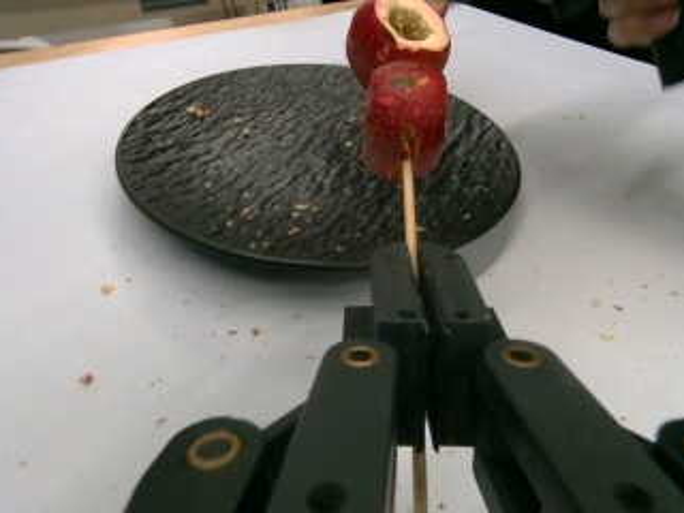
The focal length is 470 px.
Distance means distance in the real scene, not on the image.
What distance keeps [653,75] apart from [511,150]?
0.953 feet

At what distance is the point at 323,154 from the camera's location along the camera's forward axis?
10.41 inches

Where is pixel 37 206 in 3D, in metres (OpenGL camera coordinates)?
(-0.147, 0.024, -0.231)

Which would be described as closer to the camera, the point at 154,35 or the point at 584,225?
the point at 584,225

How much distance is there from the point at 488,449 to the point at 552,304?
0.145 metres

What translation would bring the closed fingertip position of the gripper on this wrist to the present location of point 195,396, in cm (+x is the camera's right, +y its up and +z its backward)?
(-6.5, -4.0, -4.6)

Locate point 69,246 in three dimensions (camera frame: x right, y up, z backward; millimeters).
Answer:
(-120, 4, -211)

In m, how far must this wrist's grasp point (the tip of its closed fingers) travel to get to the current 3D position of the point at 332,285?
0.090

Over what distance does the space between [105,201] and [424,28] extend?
0.598 feet

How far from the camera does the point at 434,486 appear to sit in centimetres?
13.8

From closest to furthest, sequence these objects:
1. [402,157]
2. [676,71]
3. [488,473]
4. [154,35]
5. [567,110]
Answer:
1. [488,473]
2. [402,157]
3. [676,71]
4. [567,110]
5. [154,35]

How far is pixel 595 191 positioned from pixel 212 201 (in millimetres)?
218

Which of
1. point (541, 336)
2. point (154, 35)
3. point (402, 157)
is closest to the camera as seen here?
point (402, 157)

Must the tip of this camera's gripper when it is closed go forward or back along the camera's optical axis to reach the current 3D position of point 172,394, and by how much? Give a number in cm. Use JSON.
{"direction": "forward", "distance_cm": 4.7}

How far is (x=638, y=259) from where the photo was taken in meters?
0.224

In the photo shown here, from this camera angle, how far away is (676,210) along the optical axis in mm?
258

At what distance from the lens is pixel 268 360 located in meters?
0.171

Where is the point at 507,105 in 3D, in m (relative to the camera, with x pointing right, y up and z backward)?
(0.130, 0.118, -0.356)

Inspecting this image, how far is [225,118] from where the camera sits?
28.0 cm

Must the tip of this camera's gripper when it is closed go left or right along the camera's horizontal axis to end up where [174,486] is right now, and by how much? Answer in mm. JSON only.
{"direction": "left", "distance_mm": 34}

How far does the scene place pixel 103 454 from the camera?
14.3cm

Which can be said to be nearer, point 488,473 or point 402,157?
point 488,473

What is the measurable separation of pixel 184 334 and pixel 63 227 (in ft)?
0.302

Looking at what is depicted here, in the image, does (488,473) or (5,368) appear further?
(5,368)

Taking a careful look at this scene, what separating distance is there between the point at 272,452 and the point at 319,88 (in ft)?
0.946

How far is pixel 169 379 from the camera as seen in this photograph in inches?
6.44

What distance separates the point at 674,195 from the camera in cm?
27.1
